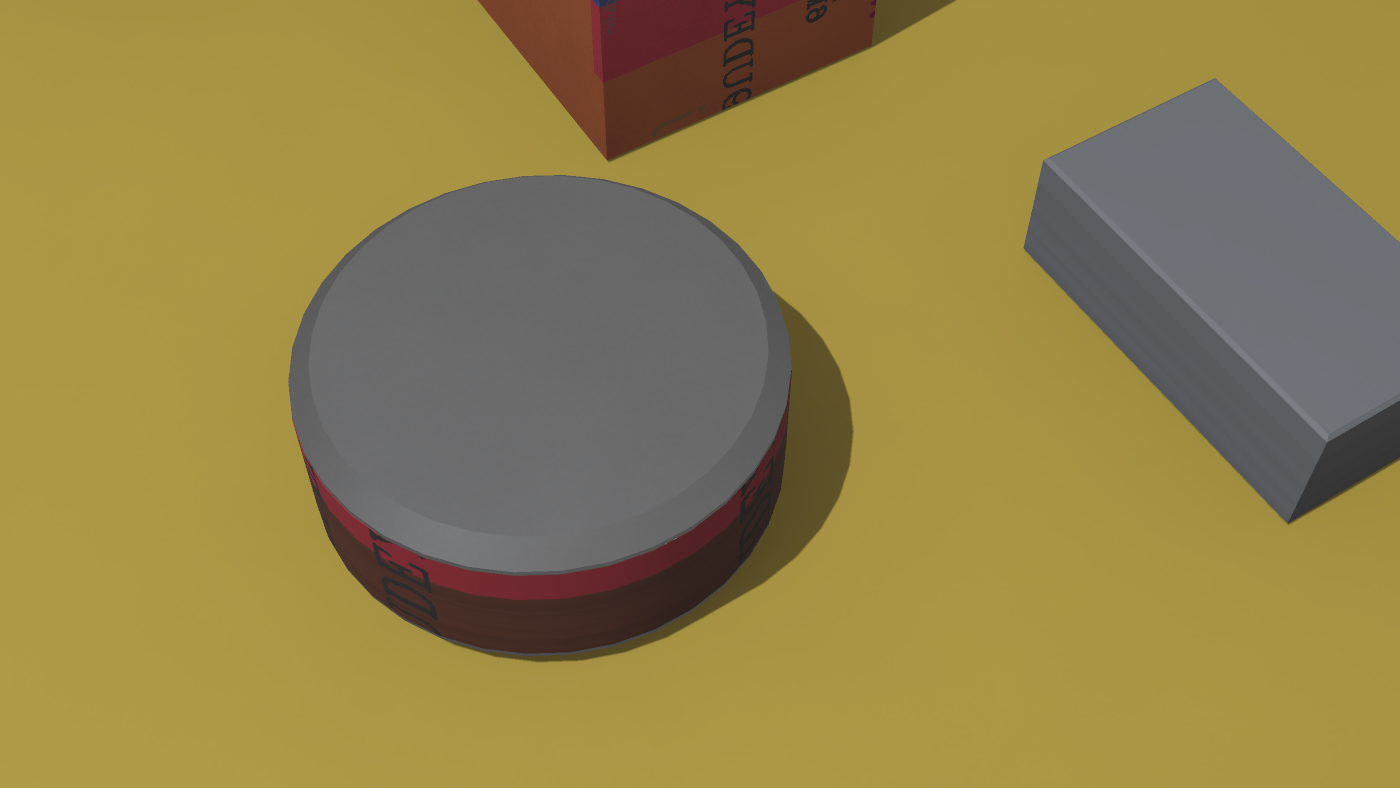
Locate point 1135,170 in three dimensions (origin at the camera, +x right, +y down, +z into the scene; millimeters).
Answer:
(82, -42, 344)

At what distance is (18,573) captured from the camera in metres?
0.321

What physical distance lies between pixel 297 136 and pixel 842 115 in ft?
0.378

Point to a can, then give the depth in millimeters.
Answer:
(543, 412), 299 millimeters

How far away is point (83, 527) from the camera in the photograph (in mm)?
326

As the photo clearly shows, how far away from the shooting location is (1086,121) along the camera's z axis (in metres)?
0.389

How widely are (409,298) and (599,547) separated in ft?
0.195

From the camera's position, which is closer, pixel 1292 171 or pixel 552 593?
pixel 552 593

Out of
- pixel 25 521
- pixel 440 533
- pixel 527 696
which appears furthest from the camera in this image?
pixel 25 521

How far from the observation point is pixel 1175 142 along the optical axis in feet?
1.142

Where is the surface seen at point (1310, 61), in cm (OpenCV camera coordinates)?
(13.4, -7.3, 40.1)

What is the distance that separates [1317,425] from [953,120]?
0.374 ft

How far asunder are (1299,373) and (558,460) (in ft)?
0.422

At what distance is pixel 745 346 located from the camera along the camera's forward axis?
30.7 centimetres

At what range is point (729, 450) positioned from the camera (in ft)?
0.967

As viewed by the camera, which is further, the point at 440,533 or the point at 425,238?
the point at 425,238

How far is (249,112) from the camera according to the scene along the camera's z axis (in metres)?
0.389

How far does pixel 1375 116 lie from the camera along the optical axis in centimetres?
39.0
